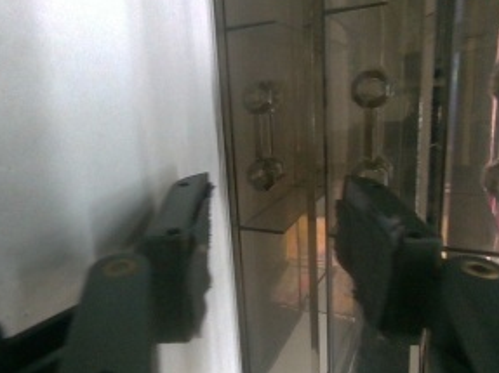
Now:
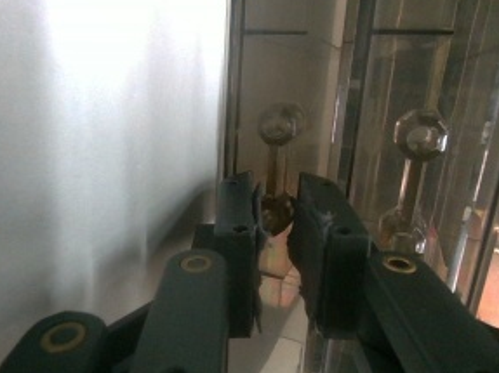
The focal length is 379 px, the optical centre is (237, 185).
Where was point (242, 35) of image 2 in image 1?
[225, 32]
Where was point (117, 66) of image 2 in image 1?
[120, 55]
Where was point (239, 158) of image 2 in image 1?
[235, 132]
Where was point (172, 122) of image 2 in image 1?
[170, 100]
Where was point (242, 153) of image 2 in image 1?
[235, 128]
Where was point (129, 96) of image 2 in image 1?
[131, 77]
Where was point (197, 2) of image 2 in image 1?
[181, 8]
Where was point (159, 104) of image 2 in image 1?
[156, 85]
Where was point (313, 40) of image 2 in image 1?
[279, 26]
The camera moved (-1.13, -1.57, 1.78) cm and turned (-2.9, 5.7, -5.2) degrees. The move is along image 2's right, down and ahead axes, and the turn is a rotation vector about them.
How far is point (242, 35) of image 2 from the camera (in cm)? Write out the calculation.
Match in image 1: (225, 32)
Lens distortion: small
Corrected for the turn = (225, 32) rotated by (2.9, -5.7, 5.2) degrees = (202, 6)
Parallax in x = 202 - 242 = -40 px
Pixels from centre = 202 - 237 = -35 px
Depth = (focal length * move right - pixels from centre * move ahead) / parallax = (379 * (-1.13) - (-35) * 1.78) / (-40) = (-428.27 - (-62.3)) / (-40) = -365.97 / (-40) = 9.1 cm
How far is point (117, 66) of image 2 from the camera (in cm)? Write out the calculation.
Match in image 1: (120, 55)
Lens distortion: small
Corrected for the turn = (120, 55) rotated by (2.9, -5.7, 5.2) degrees = (89, 16)
Parallax in y = 16 - 66 = -50 px
Pixels from centre = 16 - 185 = -169 px
Depth = (focal length * move down - pixels from centre * move ahead) / parallax = (379 * (-1.57) - (-169) * 1.78) / (-50) = (-595.03 - (-300.82)) / (-50) = -294.21 / (-50) = 5.9 cm
